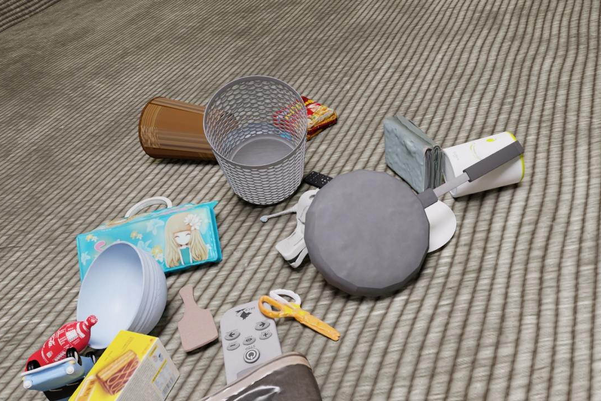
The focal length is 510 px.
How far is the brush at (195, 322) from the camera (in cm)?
73.8
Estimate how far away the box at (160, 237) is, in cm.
85.1
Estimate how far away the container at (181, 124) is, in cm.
106.2
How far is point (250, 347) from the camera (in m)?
0.657
